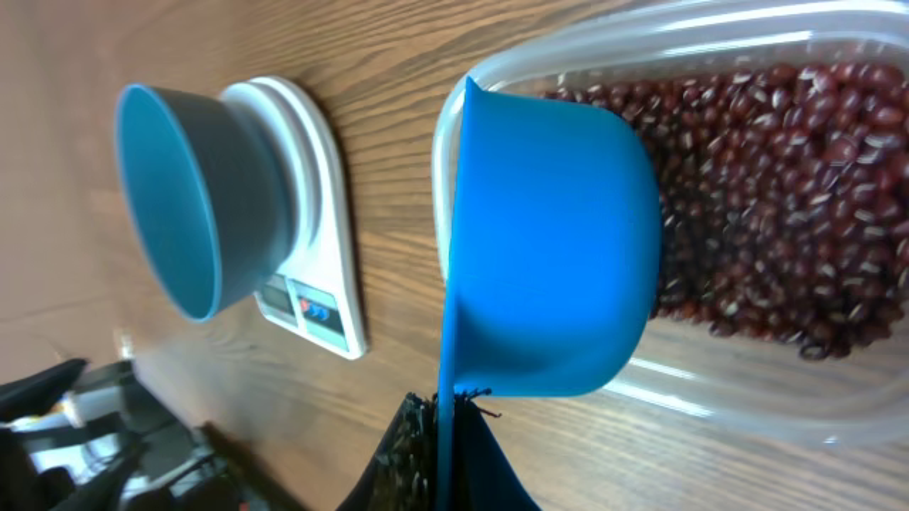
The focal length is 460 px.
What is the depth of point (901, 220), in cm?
12.2
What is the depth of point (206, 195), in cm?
26.4
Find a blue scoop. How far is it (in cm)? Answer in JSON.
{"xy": [554, 254], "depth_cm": 10.4}
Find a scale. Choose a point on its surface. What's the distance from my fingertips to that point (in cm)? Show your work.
Where the fingertips would meet: pixel (449, 422), depth ≈ 9.5 cm
Scale: pixel (307, 298), depth ≈ 38.7 cm
Ahead = object depth - fingertip depth = 38.7 - 9.5 = 29.2 cm
Right of the fingertips ≈ -12.0 cm
Down from the fingertips ≈ 0.3 cm
Total distance = √(ahead² + right² + down²) = √(29.2² + (-12.0)² + 0.3²) = 31.6 cm
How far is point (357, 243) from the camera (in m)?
0.354
